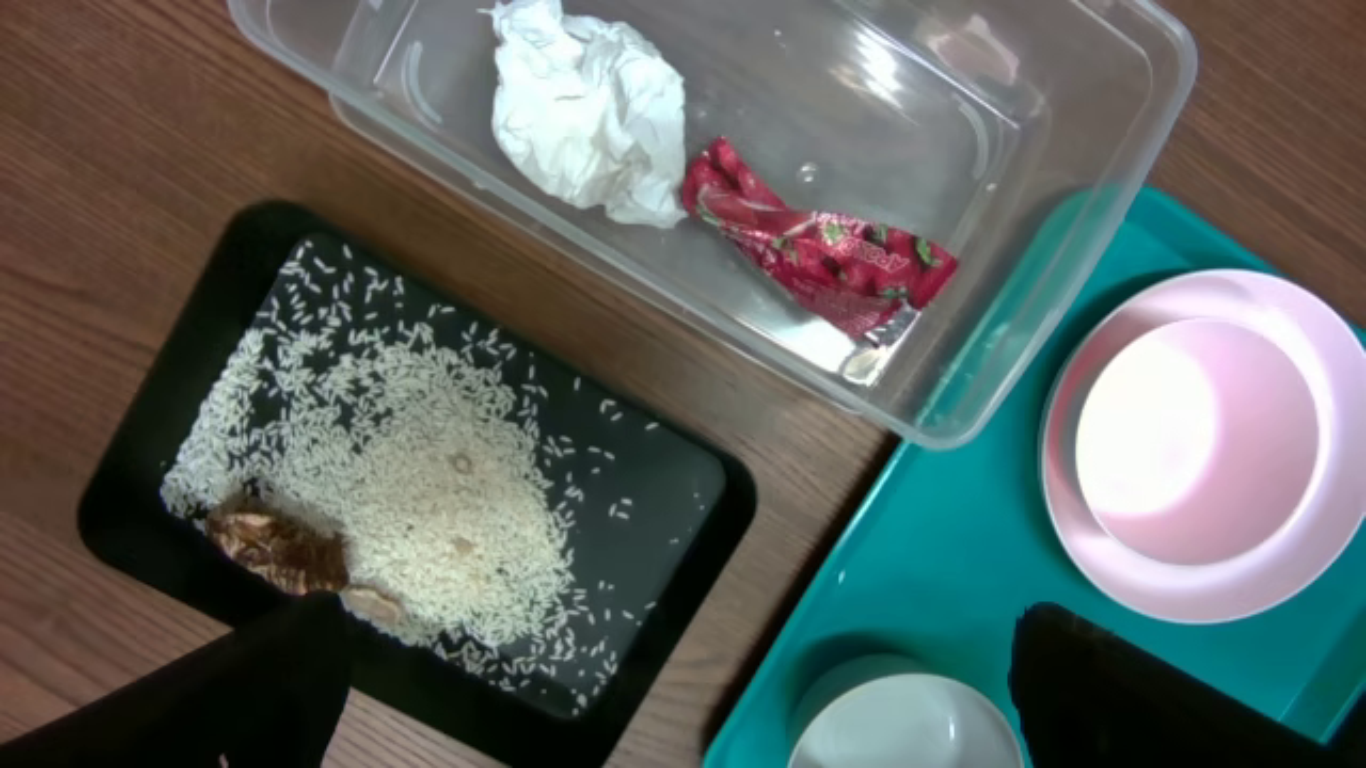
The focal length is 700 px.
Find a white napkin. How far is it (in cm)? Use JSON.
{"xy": [590, 86], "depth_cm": 30.6}
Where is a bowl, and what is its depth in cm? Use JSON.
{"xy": [1198, 425], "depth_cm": 36.4}
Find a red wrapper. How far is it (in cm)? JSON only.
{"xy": [856, 267], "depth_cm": 30.6}
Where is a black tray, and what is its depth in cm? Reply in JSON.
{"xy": [662, 555], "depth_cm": 36.5}
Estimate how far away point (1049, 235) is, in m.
0.343
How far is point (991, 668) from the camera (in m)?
0.381
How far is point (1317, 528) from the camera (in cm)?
36.2
